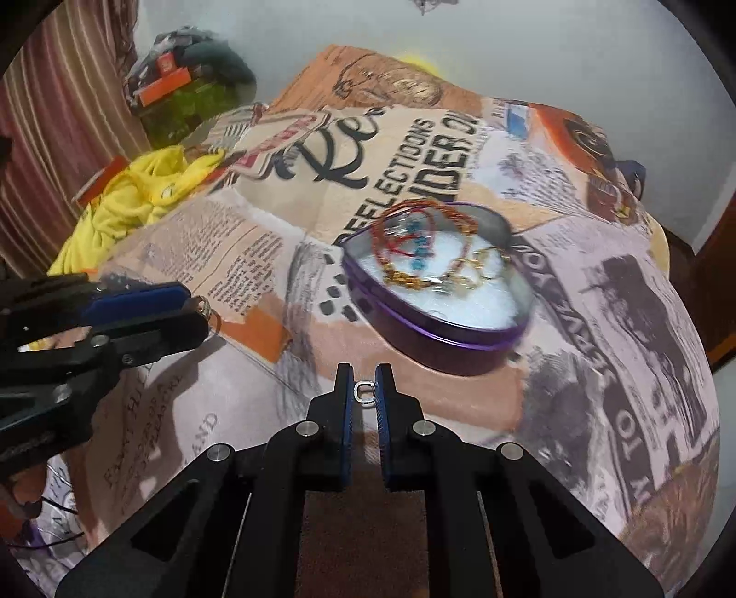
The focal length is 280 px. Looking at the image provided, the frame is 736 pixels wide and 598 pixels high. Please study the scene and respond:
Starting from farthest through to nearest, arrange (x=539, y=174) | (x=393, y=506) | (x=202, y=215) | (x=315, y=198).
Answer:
1. (x=539, y=174)
2. (x=315, y=198)
3. (x=202, y=215)
4. (x=393, y=506)

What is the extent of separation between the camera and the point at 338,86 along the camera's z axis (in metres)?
0.440

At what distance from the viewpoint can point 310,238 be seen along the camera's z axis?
193 mm

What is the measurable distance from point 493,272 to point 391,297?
63 mm

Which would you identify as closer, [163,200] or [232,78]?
[163,200]

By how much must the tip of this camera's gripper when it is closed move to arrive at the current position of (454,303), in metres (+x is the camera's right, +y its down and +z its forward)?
(0.044, -0.037, 0.001)

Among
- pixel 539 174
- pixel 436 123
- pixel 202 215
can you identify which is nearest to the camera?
pixel 202 215

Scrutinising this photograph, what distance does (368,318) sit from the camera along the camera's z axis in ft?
0.495

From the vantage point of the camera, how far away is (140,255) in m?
0.151

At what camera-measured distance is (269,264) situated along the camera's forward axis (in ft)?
0.532

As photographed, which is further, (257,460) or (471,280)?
(471,280)

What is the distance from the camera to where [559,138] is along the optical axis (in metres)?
0.402

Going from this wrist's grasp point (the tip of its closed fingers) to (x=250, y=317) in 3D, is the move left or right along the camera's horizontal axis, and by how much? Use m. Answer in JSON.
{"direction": "left", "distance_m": 0.056}

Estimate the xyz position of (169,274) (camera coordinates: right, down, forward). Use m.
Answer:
(-0.113, -0.018, 0.142)

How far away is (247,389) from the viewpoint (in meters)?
0.113

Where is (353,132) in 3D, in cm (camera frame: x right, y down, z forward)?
(-0.6, -18.9, 27.3)

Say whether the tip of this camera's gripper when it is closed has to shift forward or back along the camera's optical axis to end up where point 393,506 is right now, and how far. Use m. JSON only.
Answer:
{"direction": "back", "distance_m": 0.035}

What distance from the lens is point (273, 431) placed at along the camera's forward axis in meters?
0.108

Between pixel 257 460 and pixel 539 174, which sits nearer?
pixel 257 460

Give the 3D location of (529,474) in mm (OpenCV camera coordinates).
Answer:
(44, 44, 53)

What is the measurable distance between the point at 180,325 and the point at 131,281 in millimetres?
89

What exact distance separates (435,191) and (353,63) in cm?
47.9

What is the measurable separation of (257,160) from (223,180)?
41 millimetres

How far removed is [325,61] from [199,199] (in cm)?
54.2

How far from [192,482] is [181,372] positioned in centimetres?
7.1

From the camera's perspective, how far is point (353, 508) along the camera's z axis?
9.5 cm

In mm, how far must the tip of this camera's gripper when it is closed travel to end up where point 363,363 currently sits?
11
